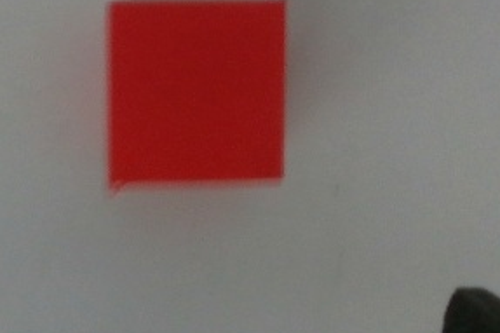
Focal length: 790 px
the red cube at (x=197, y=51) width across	5 cm
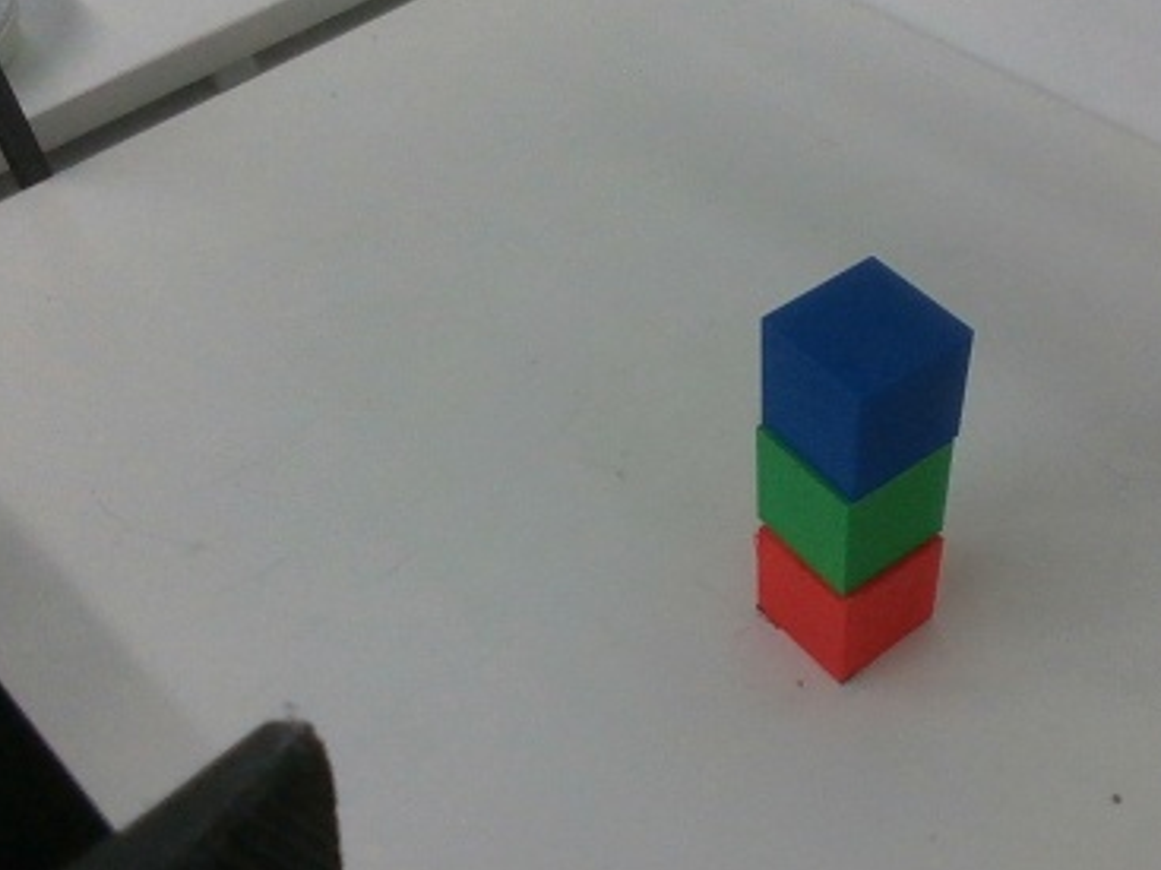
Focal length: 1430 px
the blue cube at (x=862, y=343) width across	7 cm
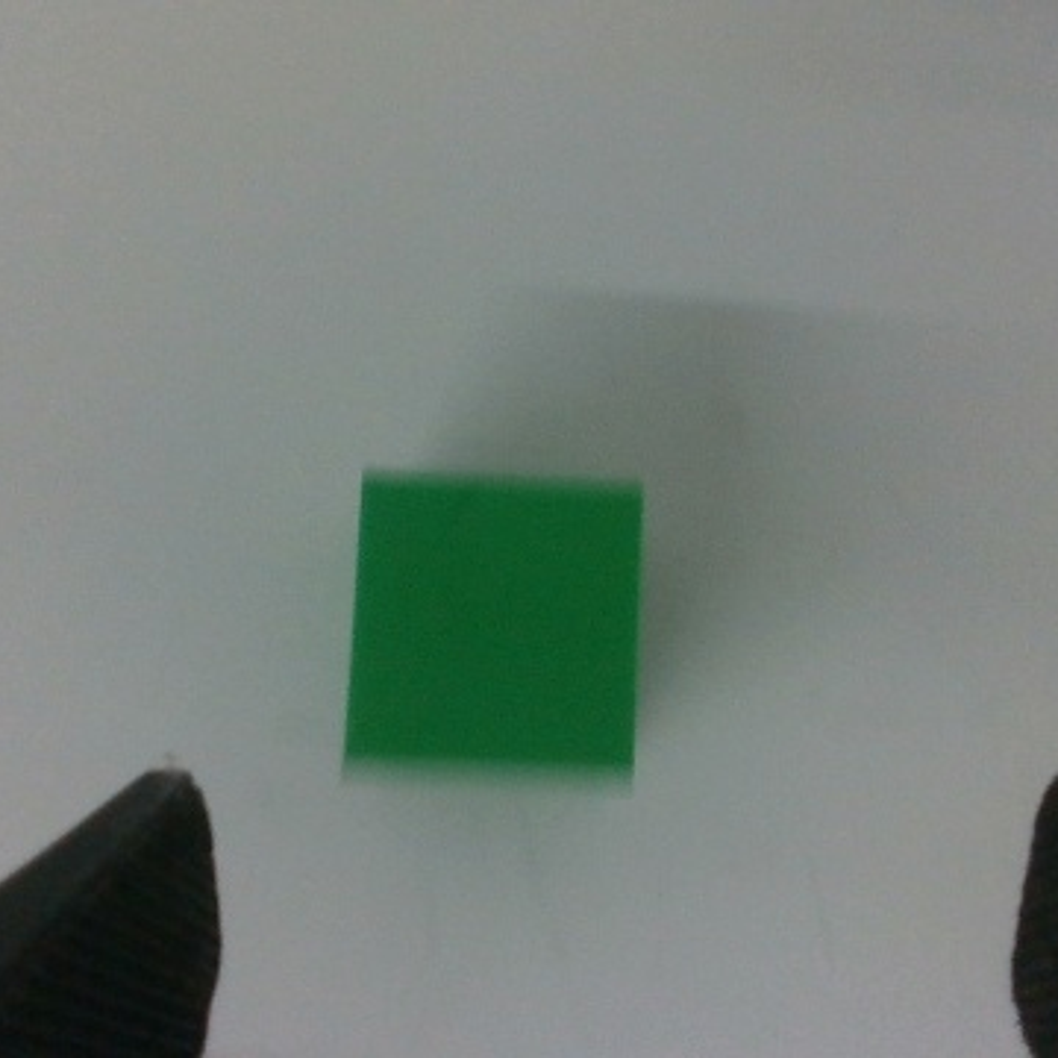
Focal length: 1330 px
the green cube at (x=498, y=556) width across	5 cm
